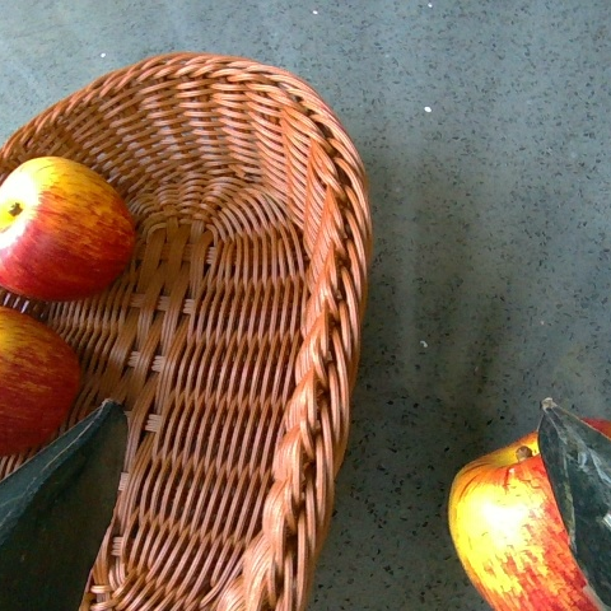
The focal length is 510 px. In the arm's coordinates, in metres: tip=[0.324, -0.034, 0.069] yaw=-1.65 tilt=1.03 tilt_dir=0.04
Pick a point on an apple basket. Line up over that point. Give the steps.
Apple basket: at (225, 344)
Going straight down, the gripper lands at: (357, 511)
Offset right in the image ≈ -0.060 m
Offset up in the image ≈ 0.077 m
Image right, in the arm's axes = (cos(yaw), sin(yaw)) = (cos(-1.65), sin(-1.65)) = (-0.079, -0.997)
Image up, in the arm's axes = (-sin(yaw), cos(yaw)) = (0.997, -0.079)
Move = offset right × image right + offset up × image up = -0.060 × (-0.079, -0.997) + 0.077 × (0.997, -0.079) = (0.082, 0.054) m
Goal = tip + move = (0.324, -0.034) + (0.082, 0.054) = (0.406, 0.020) m
Distance to move = √(0.082² + 0.054²) = 0.098 m
Lined up to begin with (within 0.02 m)? 0.098 ≥ 0.02, so no
